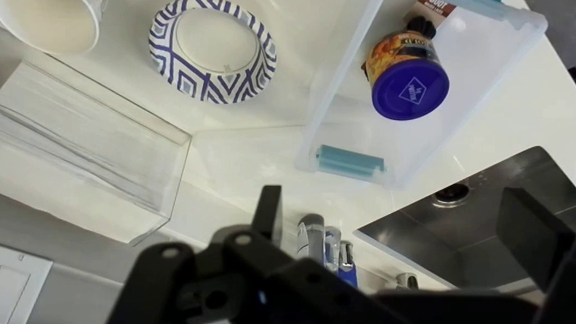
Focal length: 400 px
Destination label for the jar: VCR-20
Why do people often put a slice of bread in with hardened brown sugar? To soften it with moisture
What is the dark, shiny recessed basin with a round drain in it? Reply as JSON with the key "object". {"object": "sink"}
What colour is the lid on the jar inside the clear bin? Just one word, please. Blue
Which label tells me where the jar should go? The jar should go to VCR-20.
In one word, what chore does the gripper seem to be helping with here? Tidying
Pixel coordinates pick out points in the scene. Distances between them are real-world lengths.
Measure how far the spot at pixel (476, 129) and the spot at pixel (522, 52) are from each other. My estimate is 0.269 m.
Could you tell me how far apart the spot at pixel (207, 231) and the patterned bowl located at (216, 47) really are? 0.410 m
